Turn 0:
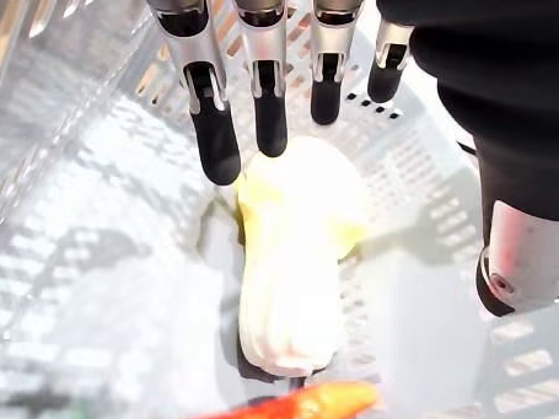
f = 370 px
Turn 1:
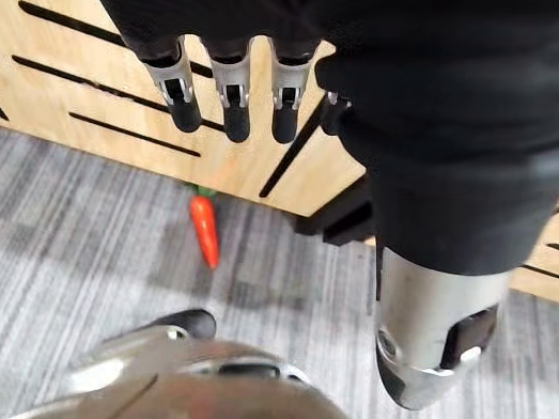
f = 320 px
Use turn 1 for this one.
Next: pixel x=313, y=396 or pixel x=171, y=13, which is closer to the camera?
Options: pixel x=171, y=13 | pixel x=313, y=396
pixel x=171, y=13

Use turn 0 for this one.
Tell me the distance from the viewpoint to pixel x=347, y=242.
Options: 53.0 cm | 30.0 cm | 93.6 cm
30.0 cm

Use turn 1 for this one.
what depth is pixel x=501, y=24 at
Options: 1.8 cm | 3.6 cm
3.6 cm

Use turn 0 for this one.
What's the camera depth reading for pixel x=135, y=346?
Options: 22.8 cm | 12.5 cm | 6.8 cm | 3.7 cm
22.8 cm

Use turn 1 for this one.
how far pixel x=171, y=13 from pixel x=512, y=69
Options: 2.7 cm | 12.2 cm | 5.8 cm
5.8 cm

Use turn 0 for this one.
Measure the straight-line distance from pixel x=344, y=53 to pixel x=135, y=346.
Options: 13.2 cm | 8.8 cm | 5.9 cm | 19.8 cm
19.8 cm

